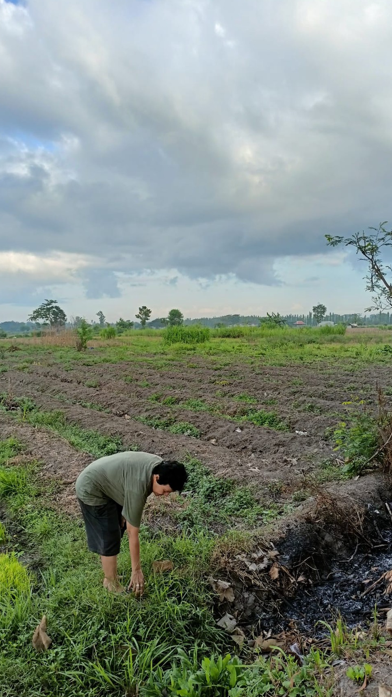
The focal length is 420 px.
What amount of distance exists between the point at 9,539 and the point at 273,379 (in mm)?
8503

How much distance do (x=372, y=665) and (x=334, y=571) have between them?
3.98ft

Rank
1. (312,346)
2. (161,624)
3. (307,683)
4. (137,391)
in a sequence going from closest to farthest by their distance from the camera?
(307,683) < (161,624) < (137,391) < (312,346)

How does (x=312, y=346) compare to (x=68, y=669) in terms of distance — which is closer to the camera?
(x=68, y=669)

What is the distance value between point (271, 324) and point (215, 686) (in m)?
31.1

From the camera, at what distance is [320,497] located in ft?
12.6

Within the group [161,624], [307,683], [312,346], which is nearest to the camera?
[307,683]

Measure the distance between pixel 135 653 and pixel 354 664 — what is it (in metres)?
1.26

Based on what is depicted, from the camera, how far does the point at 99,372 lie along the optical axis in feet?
45.3

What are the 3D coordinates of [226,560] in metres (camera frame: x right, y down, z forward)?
(0.24, 1.63, 3.21)

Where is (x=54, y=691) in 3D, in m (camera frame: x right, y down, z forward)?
(-0.79, 1.91, 2.34)

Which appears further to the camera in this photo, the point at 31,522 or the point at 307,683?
the point at 31,522

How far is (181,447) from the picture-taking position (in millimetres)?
5932

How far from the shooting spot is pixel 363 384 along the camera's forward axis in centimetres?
1042

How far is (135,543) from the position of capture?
8.96ft

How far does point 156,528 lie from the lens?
393 centimetres

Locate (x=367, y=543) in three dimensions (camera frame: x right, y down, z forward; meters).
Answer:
(1.56, 1.78, 3.81)

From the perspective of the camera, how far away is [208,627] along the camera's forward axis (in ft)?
9.05

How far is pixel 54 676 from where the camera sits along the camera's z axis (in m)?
2.36

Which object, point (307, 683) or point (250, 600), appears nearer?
point (307, 683)

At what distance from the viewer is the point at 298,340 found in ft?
79.2

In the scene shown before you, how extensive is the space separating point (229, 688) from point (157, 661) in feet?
1.69

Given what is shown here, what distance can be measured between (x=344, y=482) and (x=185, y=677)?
9.58ft
